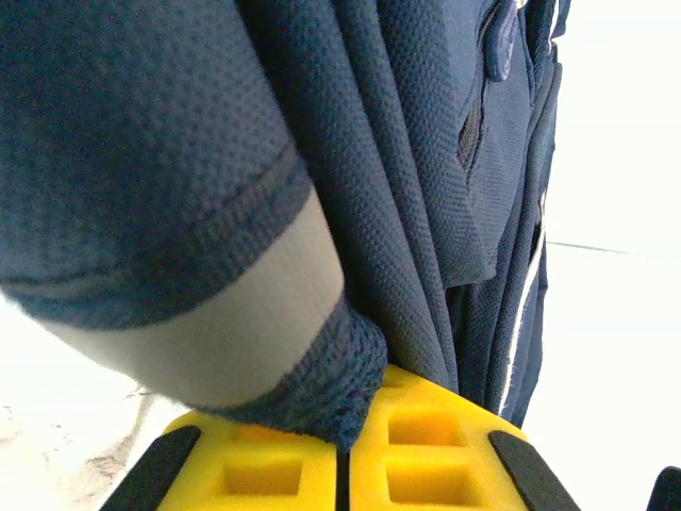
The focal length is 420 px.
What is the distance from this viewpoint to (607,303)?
73.9 centimetres

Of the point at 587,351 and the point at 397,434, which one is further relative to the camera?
the point at 587,351

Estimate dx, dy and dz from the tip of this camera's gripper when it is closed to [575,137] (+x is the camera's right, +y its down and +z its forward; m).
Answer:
(0.344, -0.199, 0.509)

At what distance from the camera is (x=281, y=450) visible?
0.059m

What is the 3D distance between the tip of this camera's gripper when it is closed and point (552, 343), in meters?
0.757

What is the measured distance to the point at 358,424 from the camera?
2.39 inches

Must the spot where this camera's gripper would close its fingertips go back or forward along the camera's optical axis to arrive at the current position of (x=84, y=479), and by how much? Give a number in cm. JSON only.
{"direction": "forward", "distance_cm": 2.3}

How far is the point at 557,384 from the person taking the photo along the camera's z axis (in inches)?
27.43

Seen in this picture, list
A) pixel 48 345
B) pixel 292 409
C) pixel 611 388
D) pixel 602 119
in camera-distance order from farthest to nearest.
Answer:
pixel 611 388 > pixel 602 119 > pixel 48 345 > pixel 292 409

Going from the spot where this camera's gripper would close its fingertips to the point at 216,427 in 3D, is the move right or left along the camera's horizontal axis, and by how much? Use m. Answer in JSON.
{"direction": "left", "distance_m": 0.020}

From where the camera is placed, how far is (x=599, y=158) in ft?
2.012

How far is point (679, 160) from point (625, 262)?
0.800 ft

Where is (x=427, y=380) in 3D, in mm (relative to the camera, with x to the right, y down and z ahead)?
(17, 25, 80)

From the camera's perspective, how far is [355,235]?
2.62 inches

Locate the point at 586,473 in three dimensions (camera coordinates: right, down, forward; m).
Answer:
(0.370, 0.328, 0.616)

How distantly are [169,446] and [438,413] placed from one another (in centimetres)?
4.2

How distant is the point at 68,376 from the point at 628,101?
0.645m

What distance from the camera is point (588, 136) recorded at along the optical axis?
592 millimetres

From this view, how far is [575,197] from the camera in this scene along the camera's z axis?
2.307ft

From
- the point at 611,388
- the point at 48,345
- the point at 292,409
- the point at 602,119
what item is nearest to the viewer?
the point at 292,409

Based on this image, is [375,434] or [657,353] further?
[657,353]

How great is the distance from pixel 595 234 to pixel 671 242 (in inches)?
4.38

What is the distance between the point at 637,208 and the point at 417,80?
74.6 cm

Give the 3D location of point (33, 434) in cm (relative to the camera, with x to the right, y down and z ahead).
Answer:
(-7.7, 4.6, 10.4)

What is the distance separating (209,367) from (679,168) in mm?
724

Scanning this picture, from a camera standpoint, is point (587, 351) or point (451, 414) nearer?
point (451, 414)

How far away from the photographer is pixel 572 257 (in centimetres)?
79.6
